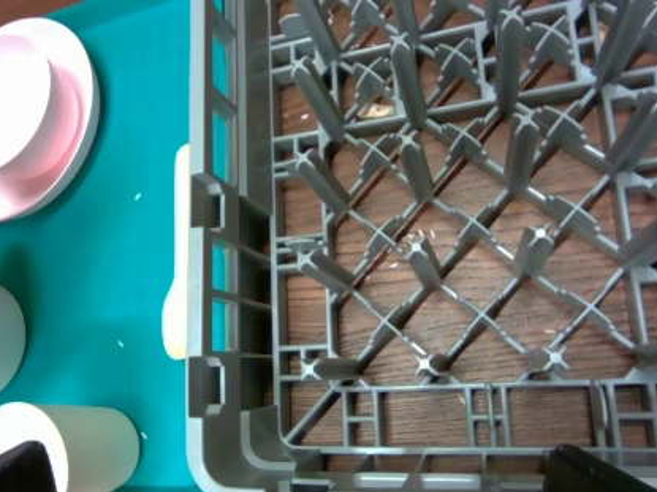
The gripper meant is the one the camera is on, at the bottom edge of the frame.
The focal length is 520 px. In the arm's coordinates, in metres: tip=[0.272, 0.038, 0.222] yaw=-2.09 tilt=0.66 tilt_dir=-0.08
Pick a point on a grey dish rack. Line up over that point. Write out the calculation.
Grey dish rack: pixel (646, 62)
Where the gripper would land: (417, 398)
Gap right in the image: about 0.136 m
Gap up in the image: about 0.193 m
Image right, in the arm's axes = (cos(yaw), sin(yaw)) = (cos(-2.09), sin(-2.09)) = (-0.496, -0.868)
Image up, in the arm's axes = (-sin(yaw), cos(yaw)) = (0.868, -0.496)
Move = gap right * image right + gap up * image up = 0.136 * (-0.496, -0.868) + 0.193 * (0.868, -0.496) = (0.100, -0.214) m
Target = tip + move = (0.272, 0.038) + (0.100, -0.214) = (0.372, -0.176) m
Length of the move = sqrt(0.100^2 + (-0.214)^2) = 0.236 m
Lined up before moving (within 0.02 m)? 0.236 >= 0.02, so no
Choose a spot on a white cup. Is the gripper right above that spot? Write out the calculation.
White cup: pixel (87, 435)
Where the gripper would land: (417, 398)
Gap right in the image: about -0.197 m
Gap up in the image: about -0.025 m
Image right, in the arm's axes = (cos(yaw), sin(yaw)) = (cos(-2.09), sin(-2.09)) = (-0.496, -0.868)
Image up, in the arm's axes = (-sin(yaw), cos(yaw)) = (0.868, -0.496)
Move = gap right * image right + gap up * image up = -0.197 * (-0.496, -0.868) + (-0.025) * (0.868, -0.496) = (0.076, 0.183) m
Target = tip + move = (0.272, 0.038) + (0.076, 0.183) = (0.348, 0.221) m
Length of the move = sqrt(0.076^2 + 0.183^2) = 0.198 m
Lined up (within 0.02 m)? 0.198 >= 0.02, so no
